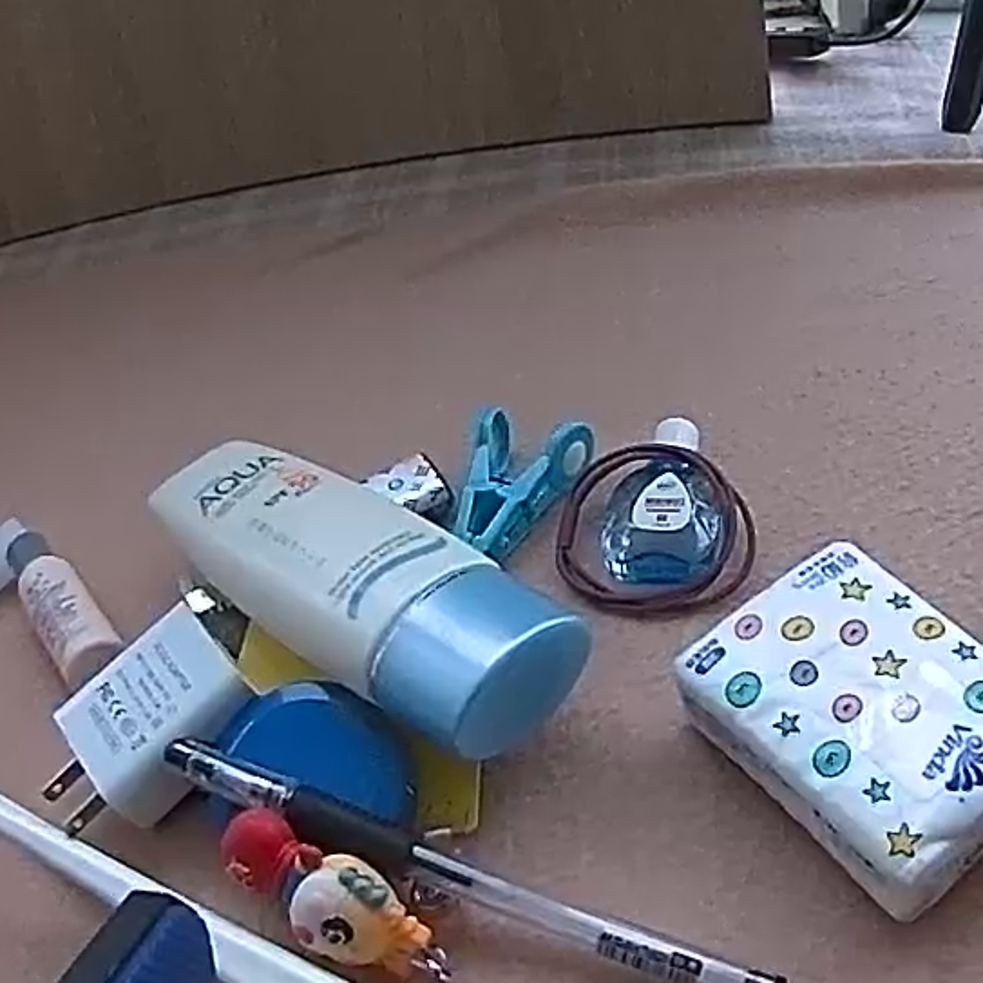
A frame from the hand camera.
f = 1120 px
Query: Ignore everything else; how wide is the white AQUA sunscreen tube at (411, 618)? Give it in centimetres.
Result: Around 4.1 centimetres across.
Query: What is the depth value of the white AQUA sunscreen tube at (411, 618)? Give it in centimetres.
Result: Approximately 22.6 centimetres.
